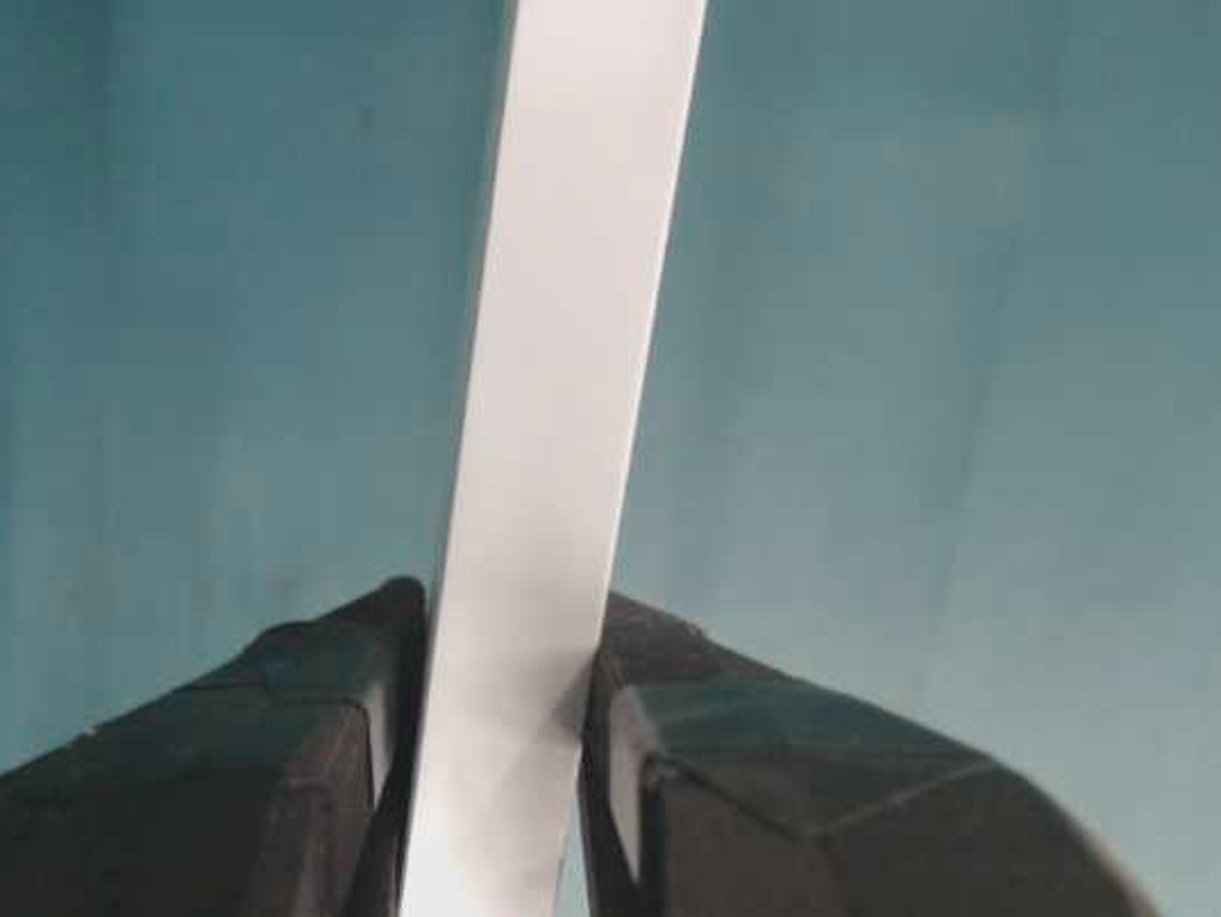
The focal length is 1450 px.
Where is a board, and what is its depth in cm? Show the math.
Position in the image: (554, 455)
Edge pixels: (452, 501), (619, 523)
Size in pixels = √((619 − 452)² + (523 − 501)²) = 168 px
Actual size ≈ 1.4 cm
Distance from the camera = focal length × actual size / size in pixels = 1450 × 1.4 / 168 = 12.1 cm
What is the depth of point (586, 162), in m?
0.115
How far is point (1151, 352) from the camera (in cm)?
42.2
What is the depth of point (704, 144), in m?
0.410
